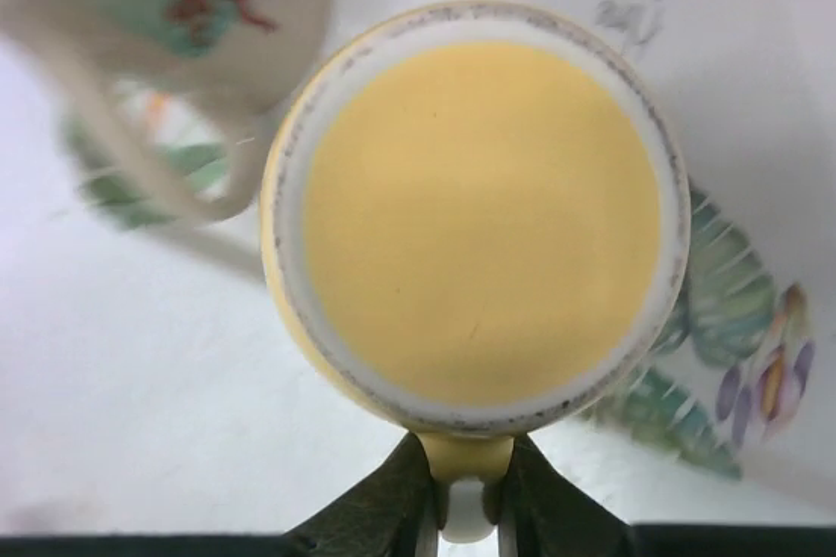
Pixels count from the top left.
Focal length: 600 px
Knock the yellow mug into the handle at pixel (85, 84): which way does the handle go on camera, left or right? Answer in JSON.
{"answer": "left"}
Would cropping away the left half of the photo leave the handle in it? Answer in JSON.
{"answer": "no"}
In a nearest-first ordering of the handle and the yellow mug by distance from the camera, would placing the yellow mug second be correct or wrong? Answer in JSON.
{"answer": "wrong"}
